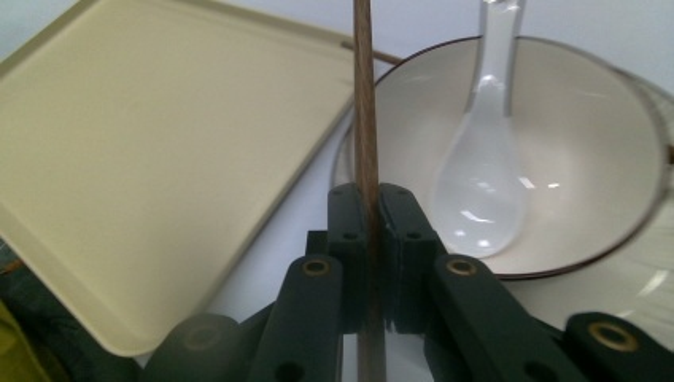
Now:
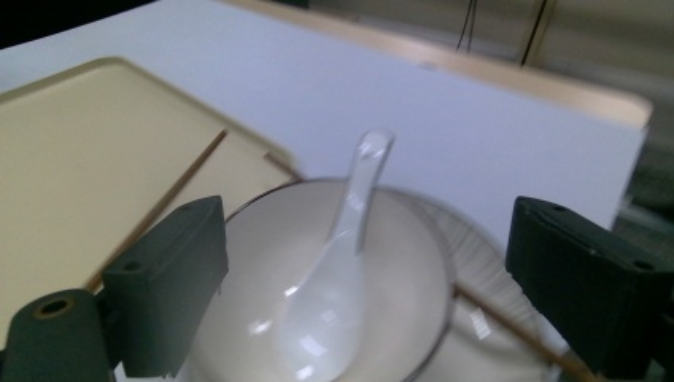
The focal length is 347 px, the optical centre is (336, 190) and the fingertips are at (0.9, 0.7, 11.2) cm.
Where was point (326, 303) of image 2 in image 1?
[479, 174]
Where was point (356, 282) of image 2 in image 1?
[509, 146]
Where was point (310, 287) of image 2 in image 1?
[458, 160]
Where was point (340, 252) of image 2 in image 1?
[486, 117]
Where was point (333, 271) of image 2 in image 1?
[480, 140]
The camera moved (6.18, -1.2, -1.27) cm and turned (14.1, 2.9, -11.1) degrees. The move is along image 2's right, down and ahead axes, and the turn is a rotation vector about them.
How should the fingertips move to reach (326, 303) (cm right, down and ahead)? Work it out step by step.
Match in image 1: (479, 174)
Lens distortion: small
Without the rotation = (479, 174) rotated by (-14.1, -2.9, 11.1) degrees = (455, 286)
Shift in x = 455 − 326 = 129 px
Pixels from centre = 455 − 336 = 119 px
Depth = (focal length × move right − pixels from centre × move ahead) ÷ shift = (347 × 6.18 − 119 × (-1.27)) ÷ 129 = (2144.46 − (-151.13)) ÷ 129 = 2295.59 ÷ 129 = 17.8 cm
Right of the camera = (x − centre x) × depth ÷ focal length = (326 − 336) × 17.8 ÷ 347 = -0.5 cm
Down from the camera = (y − centre y) × depth ÷ focal length = (303 − 190) × 17.8 ÷ 347 = 5.8 cm
Offset = (right, down, depth) − fingertips = (-0.5, 5.8, 17.8) − (0.9, 0.7, 11.2) = (-1.4, 5.1, 6.6) cm
Would the fingertips close on that exact spot? no
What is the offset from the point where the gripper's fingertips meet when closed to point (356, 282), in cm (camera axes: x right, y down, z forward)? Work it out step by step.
Match in image 1: (509, 146)
Lens distortion: small
Without the rotation = (509, 146) rotated by (-14.1, -2.9, 11.1) degrees = (486, 263)
Shift in x = 486 − 356 = 130 px
Pixels from centre = 486 − 336 = 150 px
Depth = (focal length × move right − pixels from centre × move ahead) ÷ shift = (347 × 6.18 − 150 × (-1.27)) ÷ 130 = (2144.46 − (-190.5)) ÷ 130 = 2334.96 ÷ 130 = 18.0 cm
Right of the camera = (x − centre x) × depth ÷ focal length = (356 − 336) × 18.0 ÷ 347 = 1.0 cm
Down from the camera = (y − centre y) × depth ÷ focal length = (282 − 190) × 18.0 ÷ 347 = 4.8 cm
Offset = (right, down, depth) − fingertips = (1.0, 4.8, 18.0) − (0.9, 0.7, 11.2) = (0.1, 4.1, 6.8) cm
Would the fingertips close on that exact spot? no
